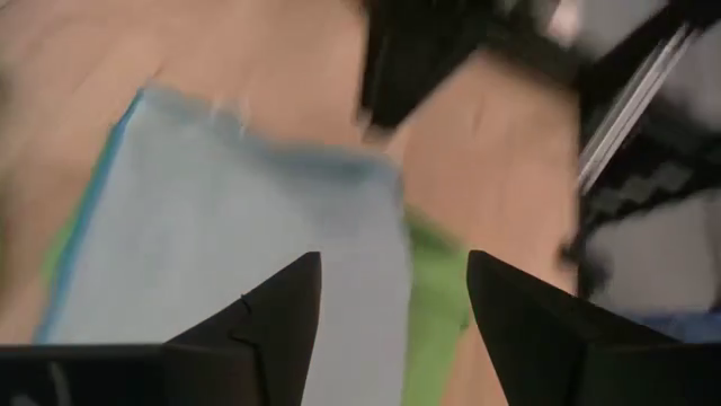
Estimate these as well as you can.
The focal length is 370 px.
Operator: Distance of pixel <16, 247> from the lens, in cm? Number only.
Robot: 20.3
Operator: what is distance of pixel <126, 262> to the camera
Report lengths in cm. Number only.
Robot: 21.5
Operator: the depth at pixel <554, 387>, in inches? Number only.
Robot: 2.6
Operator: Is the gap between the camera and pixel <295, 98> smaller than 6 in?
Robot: nope
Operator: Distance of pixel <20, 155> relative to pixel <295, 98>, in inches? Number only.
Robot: 7.2
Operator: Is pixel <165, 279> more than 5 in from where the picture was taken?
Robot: yep
